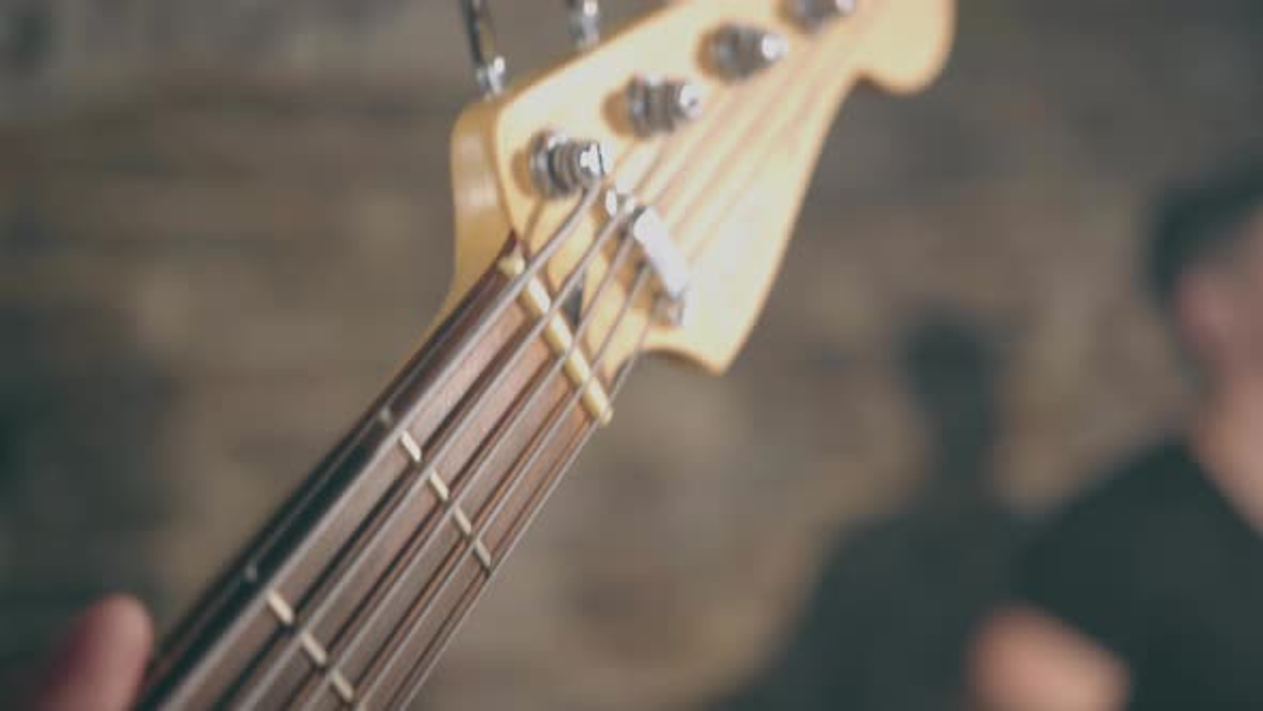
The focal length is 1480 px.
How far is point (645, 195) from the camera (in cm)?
37.1
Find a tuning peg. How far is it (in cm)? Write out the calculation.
Location: (746, 50)
Edges: (711, 54), (788, 46)
Span in pixels = sqrt((788 - 711)**2 + (54 - 46)**2) = 77 px
True span ~ 2.0 cm
Distance = focal length * true span / span in pixels = 1480 * 2.0 / 77 = 38.4 cm
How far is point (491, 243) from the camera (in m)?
0.337
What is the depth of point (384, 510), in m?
0.302
